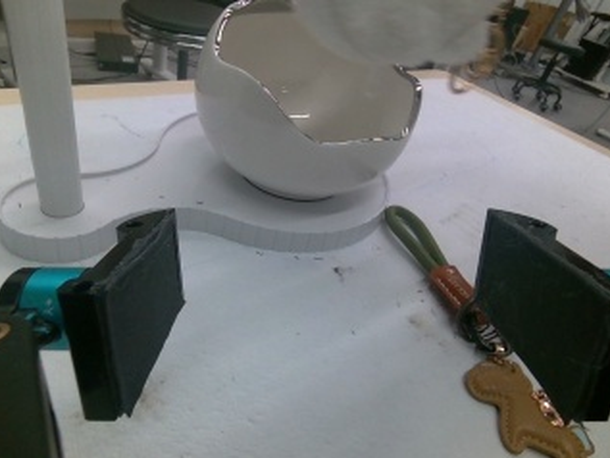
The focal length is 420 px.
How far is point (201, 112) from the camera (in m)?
0.239
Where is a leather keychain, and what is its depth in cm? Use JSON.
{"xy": [533, 428], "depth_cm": 18.4}
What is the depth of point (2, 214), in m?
0.204
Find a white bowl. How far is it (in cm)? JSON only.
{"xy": [308, 114], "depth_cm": 30.3}
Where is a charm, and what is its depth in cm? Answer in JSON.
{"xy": [497, 383], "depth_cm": 19.9}
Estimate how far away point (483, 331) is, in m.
0.220
